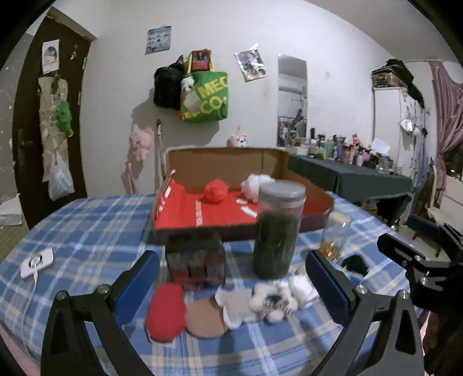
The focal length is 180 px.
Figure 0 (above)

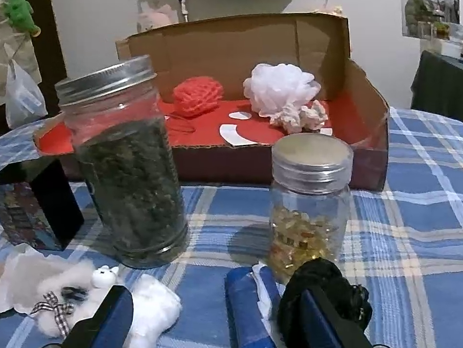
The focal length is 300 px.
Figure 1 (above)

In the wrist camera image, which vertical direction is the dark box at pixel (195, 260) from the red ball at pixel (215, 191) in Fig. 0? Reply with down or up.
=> Down.
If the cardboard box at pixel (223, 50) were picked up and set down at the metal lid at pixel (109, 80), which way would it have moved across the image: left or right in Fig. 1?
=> Left.
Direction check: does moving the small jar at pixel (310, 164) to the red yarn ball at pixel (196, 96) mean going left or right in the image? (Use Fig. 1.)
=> Left.
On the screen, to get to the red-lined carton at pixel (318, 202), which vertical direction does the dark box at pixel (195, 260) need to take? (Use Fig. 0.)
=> Up.
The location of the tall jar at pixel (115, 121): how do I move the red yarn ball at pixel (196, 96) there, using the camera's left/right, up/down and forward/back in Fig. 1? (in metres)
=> 0.025 m left; 0.115 m down; 0.255 m back.
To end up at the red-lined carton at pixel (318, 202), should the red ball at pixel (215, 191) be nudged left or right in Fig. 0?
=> Right.
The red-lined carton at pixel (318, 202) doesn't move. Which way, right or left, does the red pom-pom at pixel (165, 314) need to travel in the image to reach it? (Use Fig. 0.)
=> Right.
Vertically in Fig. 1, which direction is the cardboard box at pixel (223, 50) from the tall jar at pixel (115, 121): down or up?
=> Up.
